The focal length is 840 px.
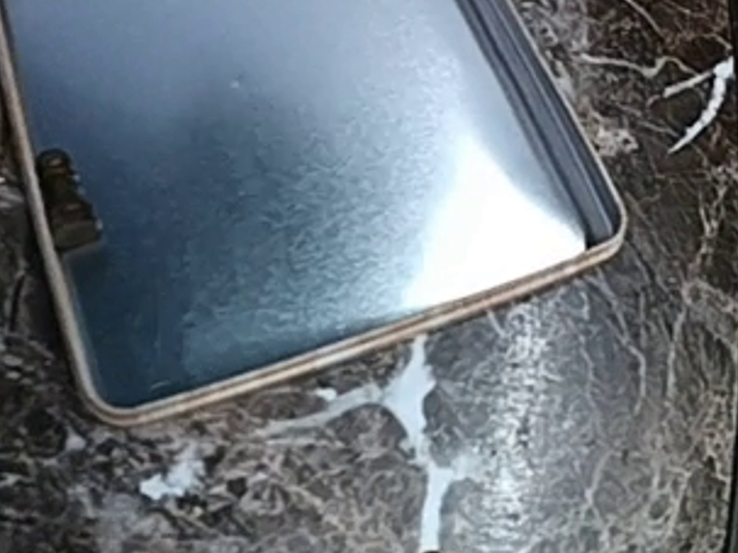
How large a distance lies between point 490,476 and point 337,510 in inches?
1.78

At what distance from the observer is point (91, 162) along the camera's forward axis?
23.9 cm

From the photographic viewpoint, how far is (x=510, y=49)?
278 mm

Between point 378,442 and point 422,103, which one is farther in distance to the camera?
point 422,103

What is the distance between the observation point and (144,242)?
23.6 centimetres

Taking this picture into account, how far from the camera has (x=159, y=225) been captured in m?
0.238

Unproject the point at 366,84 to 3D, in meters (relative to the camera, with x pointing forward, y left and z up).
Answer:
(0.266, 0.000, 0.062)

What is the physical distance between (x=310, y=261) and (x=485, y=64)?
0.093 m

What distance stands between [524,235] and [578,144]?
3.6 centimetres

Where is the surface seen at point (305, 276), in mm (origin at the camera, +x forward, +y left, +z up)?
(242, 18, 0)

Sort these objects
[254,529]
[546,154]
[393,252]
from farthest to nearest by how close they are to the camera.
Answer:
1. [546,154]
2. [393,252]
3. [254,529]

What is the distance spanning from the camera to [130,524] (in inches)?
8.40

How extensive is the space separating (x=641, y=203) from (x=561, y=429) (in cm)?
8.2

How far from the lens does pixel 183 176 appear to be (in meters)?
0.244

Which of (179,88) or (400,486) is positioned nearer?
(400,486)

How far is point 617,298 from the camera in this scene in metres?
0.262

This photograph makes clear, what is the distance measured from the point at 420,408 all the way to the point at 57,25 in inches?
6.53

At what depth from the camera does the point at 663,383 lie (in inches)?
10.09

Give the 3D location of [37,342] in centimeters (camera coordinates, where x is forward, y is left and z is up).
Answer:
(22.2, 9.2, -2.0)

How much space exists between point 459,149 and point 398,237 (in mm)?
37

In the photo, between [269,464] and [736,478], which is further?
[736,478]

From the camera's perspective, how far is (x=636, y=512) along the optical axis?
0.795 feet

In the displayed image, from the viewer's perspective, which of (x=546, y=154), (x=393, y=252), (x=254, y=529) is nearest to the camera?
(x=254, y=529)
